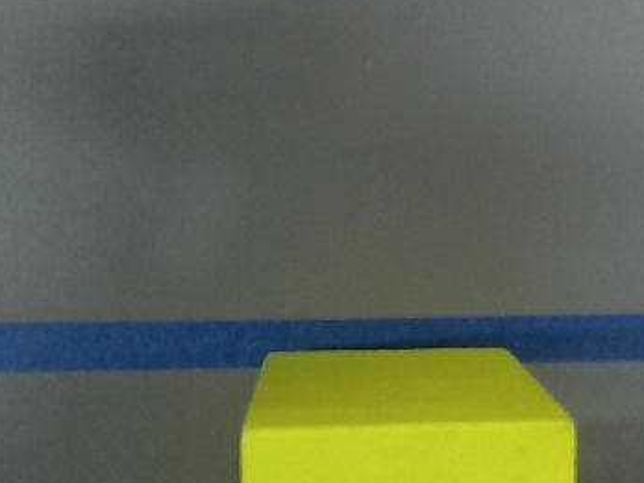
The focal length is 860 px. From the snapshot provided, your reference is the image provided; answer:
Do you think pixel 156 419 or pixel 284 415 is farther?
pixel 156 419

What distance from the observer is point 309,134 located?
17.2 centimetres

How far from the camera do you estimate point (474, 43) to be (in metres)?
0.170

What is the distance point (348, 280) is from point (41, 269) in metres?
0.061

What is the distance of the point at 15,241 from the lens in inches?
6.86

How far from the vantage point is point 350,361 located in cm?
16.5

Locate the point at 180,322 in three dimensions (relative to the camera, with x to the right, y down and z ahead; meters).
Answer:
(-0.028, 0.016, 0.175)

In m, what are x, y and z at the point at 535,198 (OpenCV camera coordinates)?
(0.044, -0.009, 0.173)

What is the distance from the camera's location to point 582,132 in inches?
6.76

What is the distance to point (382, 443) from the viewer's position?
124mm

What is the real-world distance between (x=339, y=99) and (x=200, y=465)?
0.080 metres

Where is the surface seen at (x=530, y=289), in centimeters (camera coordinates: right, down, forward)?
(4.3, 1.0, 17.4)

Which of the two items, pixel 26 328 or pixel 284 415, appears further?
pixel 26 328

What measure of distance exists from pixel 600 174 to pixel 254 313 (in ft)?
0.250

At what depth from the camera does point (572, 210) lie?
17.3 cm

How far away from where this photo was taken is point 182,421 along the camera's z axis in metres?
0.177

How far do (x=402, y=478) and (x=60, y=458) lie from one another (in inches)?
3.33

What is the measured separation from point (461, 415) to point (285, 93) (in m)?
0.076

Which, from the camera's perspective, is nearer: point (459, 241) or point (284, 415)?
point (284, 415)

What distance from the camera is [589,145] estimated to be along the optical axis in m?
0.172
